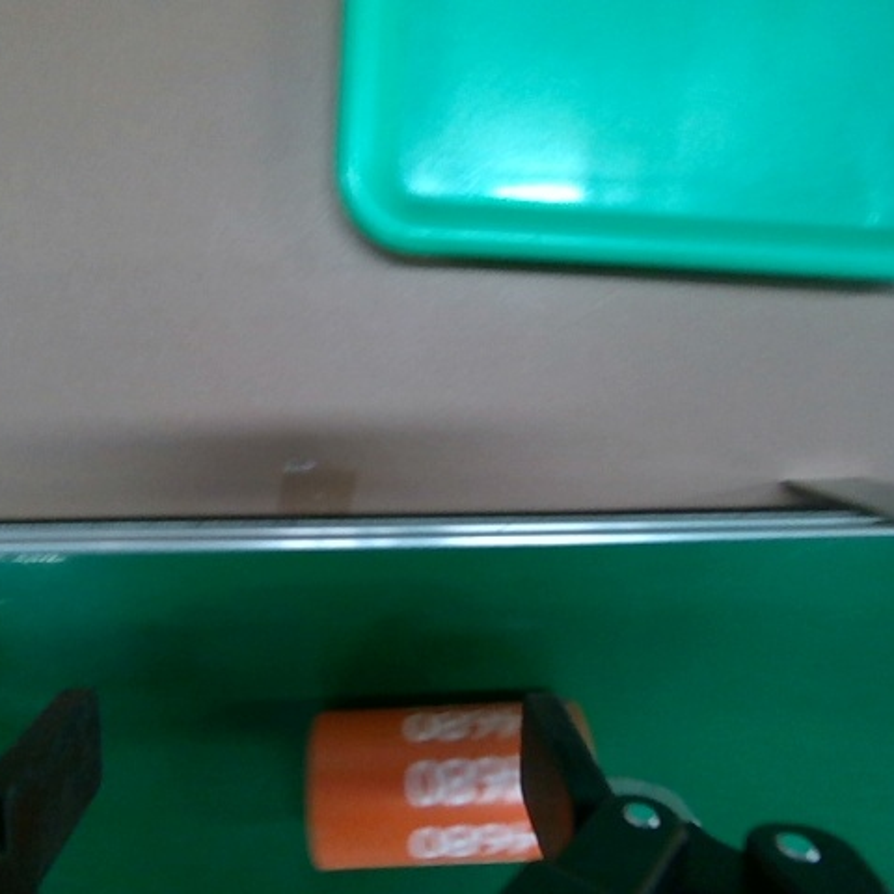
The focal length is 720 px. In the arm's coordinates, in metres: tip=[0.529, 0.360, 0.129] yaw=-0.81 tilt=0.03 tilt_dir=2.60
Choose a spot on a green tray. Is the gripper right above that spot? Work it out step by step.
Green tray: at (691, 135)
Where the gripper would land: (334, 614)
Gap right in the picture: about 0.133 m
Gap up in the picture: about 0.163 m
Picture right, in the arm's axes = (cos(yaw), sin(yaw)) = (cos(-0.81), sin(-0.81)) = (0.689, -0.724)
Picture up, in the arm's axes = (-sin(yaw), cos(yaw)) = (0.724, 0.689)
Move = gap right * picture right + gap up * picture up = 0.133 * (0.689, -0.724) + 0.163 * (0.724, 0.689) = (0.210, 0.016) m
Target = tip + move = (0.529, 0.360) + (0.210, 0.016) = (0.739, 0.376) m
Distance to move = sqrt(0.210^2 + 0.016^2) = 0.211 m
Lined up (within 0.02 m)? 0.211 >= 0.02, so no
